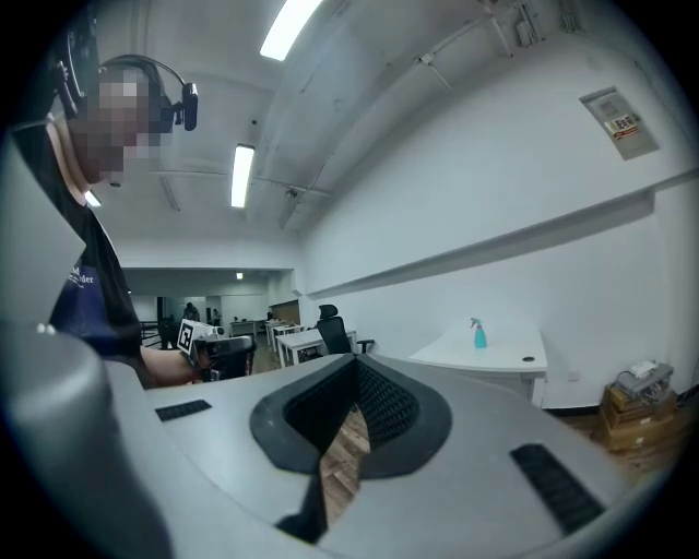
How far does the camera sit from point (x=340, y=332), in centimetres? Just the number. 212
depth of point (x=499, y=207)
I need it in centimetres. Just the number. 89
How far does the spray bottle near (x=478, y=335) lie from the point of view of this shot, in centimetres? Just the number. 89
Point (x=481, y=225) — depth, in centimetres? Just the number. 101
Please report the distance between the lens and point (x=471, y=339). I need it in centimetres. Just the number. 110
